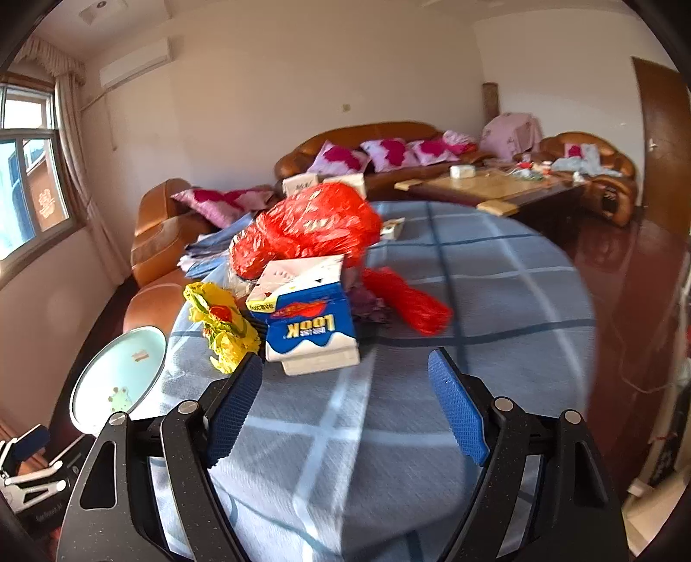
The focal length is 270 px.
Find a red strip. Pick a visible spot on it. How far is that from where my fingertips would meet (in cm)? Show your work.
Where the fingertips would meet: at (344, 357), depth ≈ 12.9 cm
Red strip: at (408, 304), depth ≈ 24.6 cm
Forward = object depth − fingertip depth = 24.6 − 12.9 = 11.7 cm
Right of the fingertips ≈ 6.2 cm
Down from the fingertips ≈ -1.7 cm
Distance = √(forward² + right² + down²) = √(11.7² + 6.2² + (-1.7)²) = 13.3 cm
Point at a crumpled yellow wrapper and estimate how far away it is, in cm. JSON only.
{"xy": [222, 328], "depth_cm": 22.5}
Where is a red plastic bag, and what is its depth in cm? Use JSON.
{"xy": [311, 229], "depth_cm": 22.6}
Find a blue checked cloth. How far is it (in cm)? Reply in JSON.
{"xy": [496, 311], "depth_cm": 23.8}
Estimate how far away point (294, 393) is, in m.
0.206
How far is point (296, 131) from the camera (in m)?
2.444
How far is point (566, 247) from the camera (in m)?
1.312
